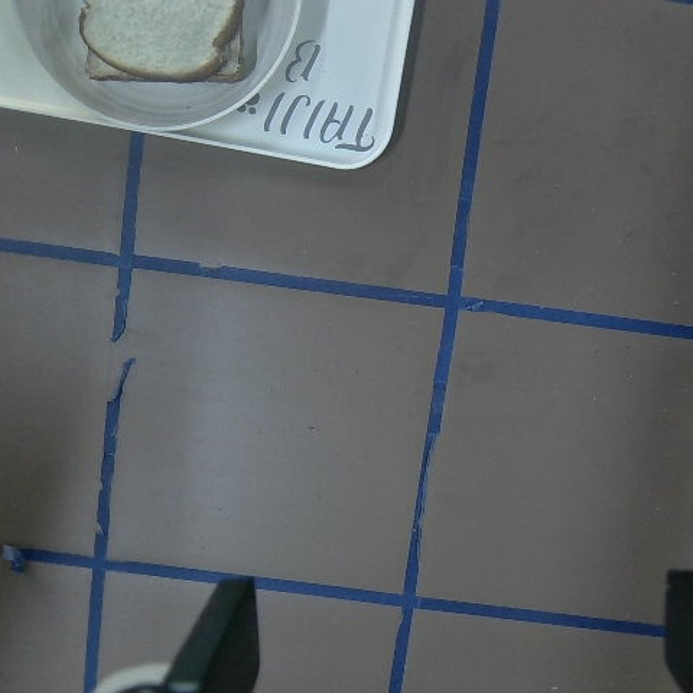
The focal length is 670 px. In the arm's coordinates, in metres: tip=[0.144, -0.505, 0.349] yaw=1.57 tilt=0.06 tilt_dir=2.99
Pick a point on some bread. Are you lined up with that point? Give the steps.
Bread: pixel (149, 39)
Spot straight below the gripper: (421, 398)
Gap right in the image ≈ -0.174 m
Gap up in the image ≈ 0.249 m
Image right, in the arm's axes = (cos(yaw), sin(yaw)) = (cos(1.57), sin(1.57)) = (0.001, 1.000)
Image up, in the arm's axes = (-sin(yaw), cos(yaw)) = (-1.000, 0.001)
Move = gap right × image right + gap up × image up = -0.174 × (0.001, 1.000) + 0.249 × (-1.000, 0.001) = (-0.249, -0.174) m
Target = tip + move = (0.144, -0.505) + (-0.249, -0.174) = (-0.105, -0.679) m
Distance to move = √((-0.249)² + (-0.174)²) = 0.304 m
Lined up (within 0.02 m)? 0.304 ≥ 0.02, so no
